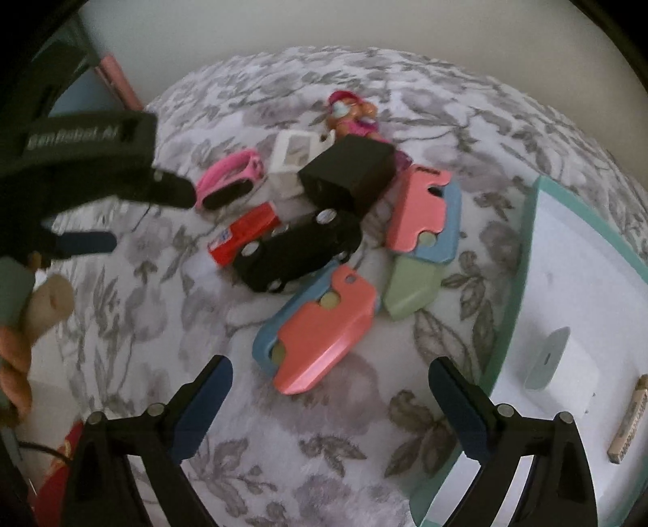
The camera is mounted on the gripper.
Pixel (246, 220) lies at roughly 15.3 centimetres from the camera.
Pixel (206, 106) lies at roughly 28.6 centimetres from the camera.
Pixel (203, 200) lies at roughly 17.2 centimetres from the camera.
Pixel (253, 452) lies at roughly 11.8 centimetres from the camera.
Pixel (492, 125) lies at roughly 17.1 centimetres from the camera.
